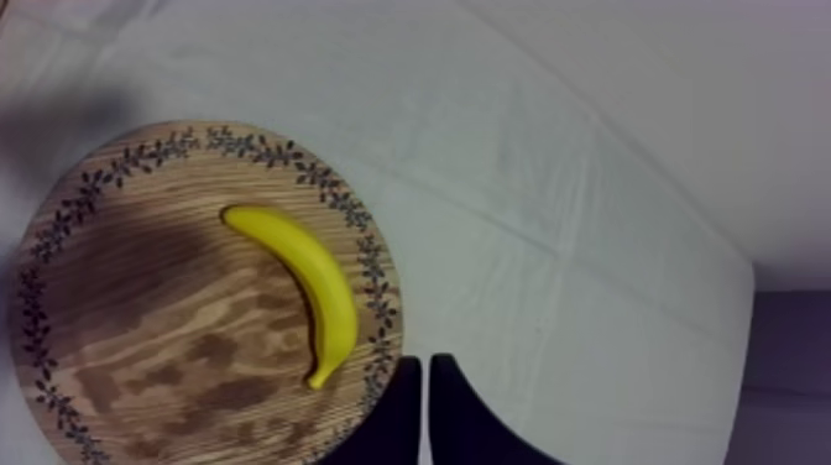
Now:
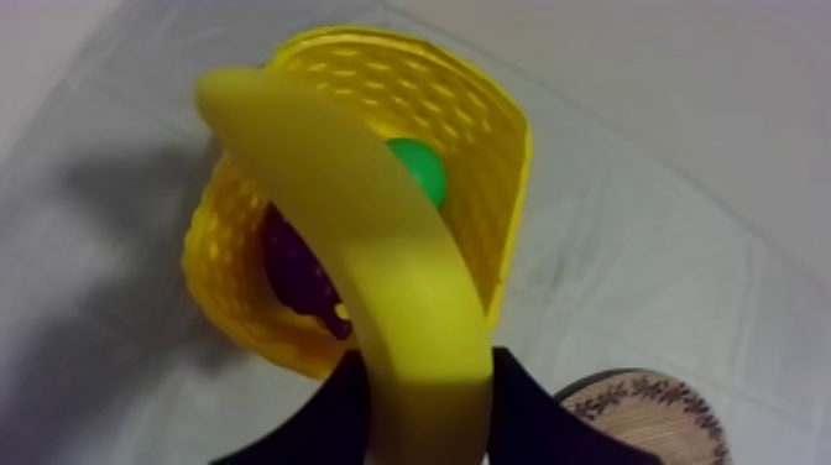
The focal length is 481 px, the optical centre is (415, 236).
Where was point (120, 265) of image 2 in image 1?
out of view
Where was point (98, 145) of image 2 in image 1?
out of view
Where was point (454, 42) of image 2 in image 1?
out of view
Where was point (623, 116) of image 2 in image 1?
out of view
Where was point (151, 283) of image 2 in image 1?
out of view
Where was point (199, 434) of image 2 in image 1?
out of view
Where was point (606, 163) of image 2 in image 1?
out of view
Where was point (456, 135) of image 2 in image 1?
out of view
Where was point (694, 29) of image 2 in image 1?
out of view
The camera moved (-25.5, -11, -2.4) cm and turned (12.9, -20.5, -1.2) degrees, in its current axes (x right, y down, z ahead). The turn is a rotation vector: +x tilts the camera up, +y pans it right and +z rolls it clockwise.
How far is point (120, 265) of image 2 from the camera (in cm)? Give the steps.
Same point in image 1: out of view, so can't triangulate
Depth by eye ≈ 35.4 cm
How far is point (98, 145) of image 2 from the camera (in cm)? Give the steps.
Same point in image 1: out of view, so can't triangulate
Depth by eye ≈ 37.5 cm
